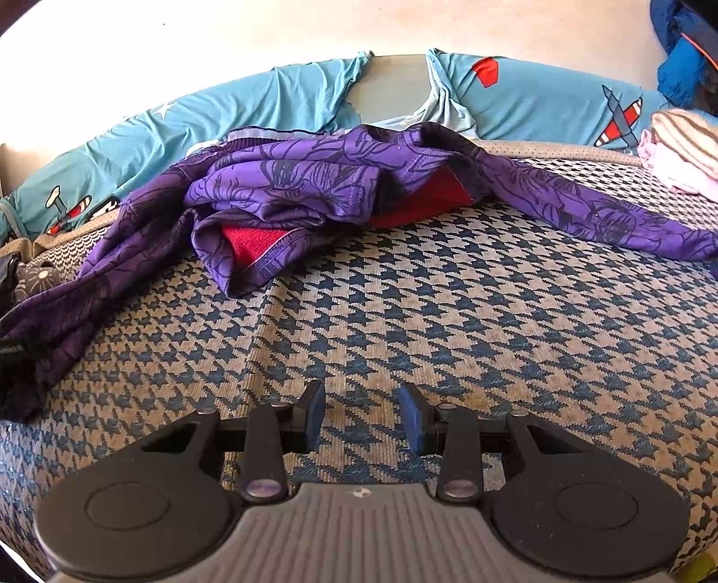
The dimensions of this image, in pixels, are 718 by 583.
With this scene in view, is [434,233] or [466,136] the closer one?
[434,233]

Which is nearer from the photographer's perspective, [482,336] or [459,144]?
[482,336]

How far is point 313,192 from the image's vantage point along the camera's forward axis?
0.793ft

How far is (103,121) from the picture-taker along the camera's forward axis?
1.506ft

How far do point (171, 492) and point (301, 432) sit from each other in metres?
0.042

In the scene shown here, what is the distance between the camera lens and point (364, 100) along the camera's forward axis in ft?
1.421

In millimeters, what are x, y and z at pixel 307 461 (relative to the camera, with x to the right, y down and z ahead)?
(-26, 71, 146)

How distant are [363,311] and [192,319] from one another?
0.461 ft

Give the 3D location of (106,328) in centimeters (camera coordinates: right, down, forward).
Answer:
(-24.2, 1.6, 25.1)

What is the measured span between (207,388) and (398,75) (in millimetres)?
494

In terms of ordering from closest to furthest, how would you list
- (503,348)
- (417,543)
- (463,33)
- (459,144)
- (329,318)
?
(417,543)
(503,348)
(329,318)
(459,144)
(463,33)

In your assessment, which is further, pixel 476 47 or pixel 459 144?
pixel 476 47

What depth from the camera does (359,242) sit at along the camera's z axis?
0.967 feet

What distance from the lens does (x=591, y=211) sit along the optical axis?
0.266m

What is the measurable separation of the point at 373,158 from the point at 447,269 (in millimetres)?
103

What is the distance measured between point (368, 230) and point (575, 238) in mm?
200

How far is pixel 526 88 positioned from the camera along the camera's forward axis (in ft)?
1.365

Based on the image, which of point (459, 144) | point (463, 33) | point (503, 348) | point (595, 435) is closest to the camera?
point (595, 435)

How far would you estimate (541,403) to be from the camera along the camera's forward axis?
152 mm

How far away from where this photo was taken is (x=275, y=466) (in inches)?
2.52

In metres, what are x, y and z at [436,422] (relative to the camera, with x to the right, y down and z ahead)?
(0.021, 0.031, 0.090)

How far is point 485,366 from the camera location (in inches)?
6.97

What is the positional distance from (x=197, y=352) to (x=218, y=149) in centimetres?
22.9
